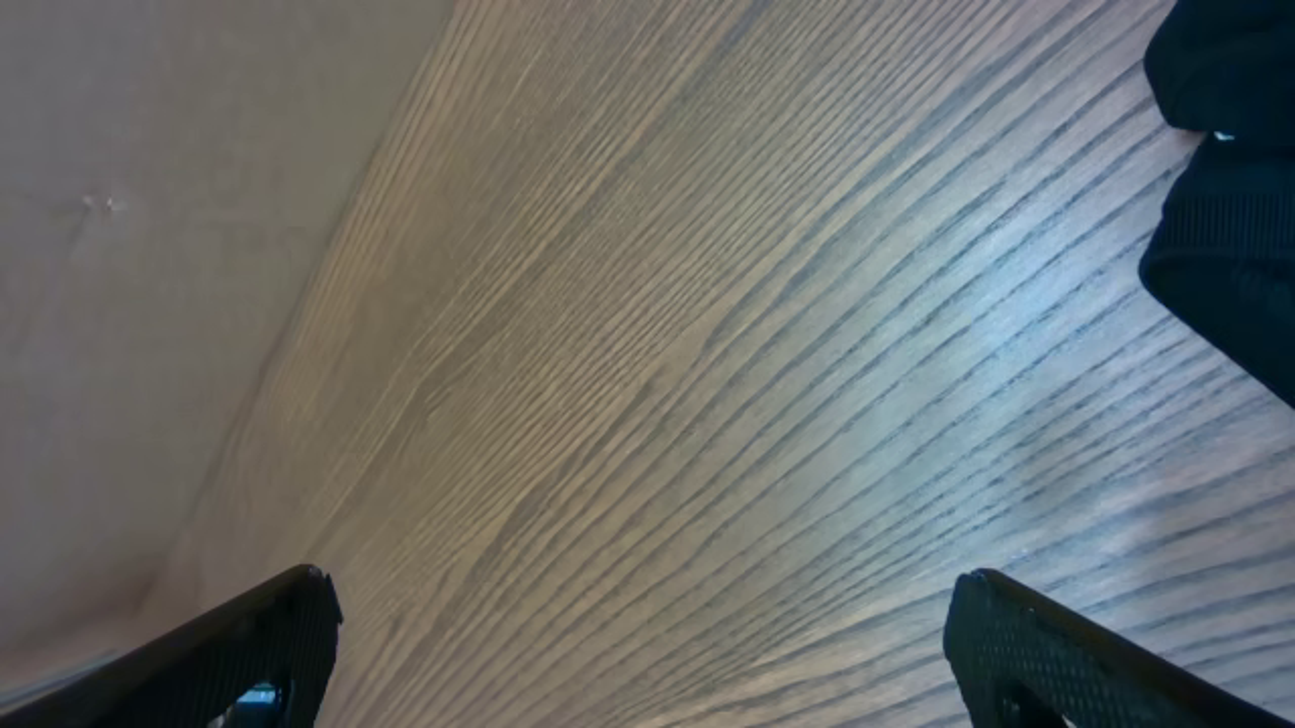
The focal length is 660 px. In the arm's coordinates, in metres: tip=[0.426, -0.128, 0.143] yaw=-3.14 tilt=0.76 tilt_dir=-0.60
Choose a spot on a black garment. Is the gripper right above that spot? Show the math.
Black garment: pixel (1221, 57)
Going straight down, the gripper lands at: (929, 458)
Offset right in the picture ≈ 0.068 m
Offset up in the picture ≈ 0.108 m
Picture right, in the arm's axes = (cos(yaw), sin(yaw)) = (cos(-3.14), sin(-3.14)) = (-1.000, -0.002)
Picture up, in the arm's axes = (-sin(yaw), cos(yaw)) = (0.002, -1.000)
Move = offset right × picture right + offset up × picture up = 0.068 × (-1.000, -0.002) + 0.108 × (0.002, -1.000) = (-0.068, -0.108) m
Goal = tip + move = (0.426, -0.128) + (-0.068, -0.108) = (0.358, -0.236) m
Distance to move = √((-0.068)² + (-0.108)²) = 0.128 m
Lined up (within 0.02 m)? 0.128 ≥ 0.02, so no
